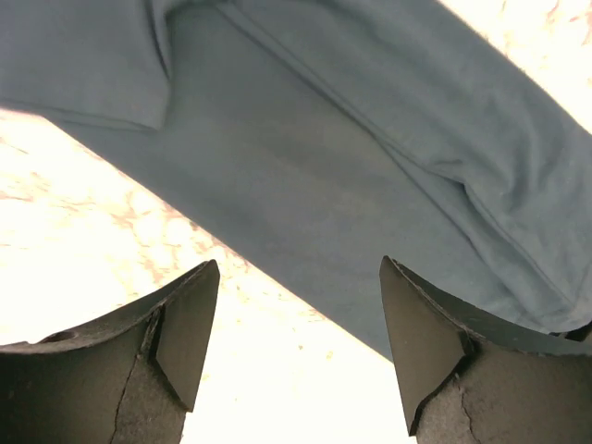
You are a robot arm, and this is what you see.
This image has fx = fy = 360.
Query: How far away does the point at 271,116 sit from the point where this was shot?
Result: 0.263 m
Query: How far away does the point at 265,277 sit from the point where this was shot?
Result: 0.285 m
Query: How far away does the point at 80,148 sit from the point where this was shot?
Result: 0.265 m
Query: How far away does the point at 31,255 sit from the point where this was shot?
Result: 0.279 m
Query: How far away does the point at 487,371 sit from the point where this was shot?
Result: 0.064 m
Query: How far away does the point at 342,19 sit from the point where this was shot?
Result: 0.251 m
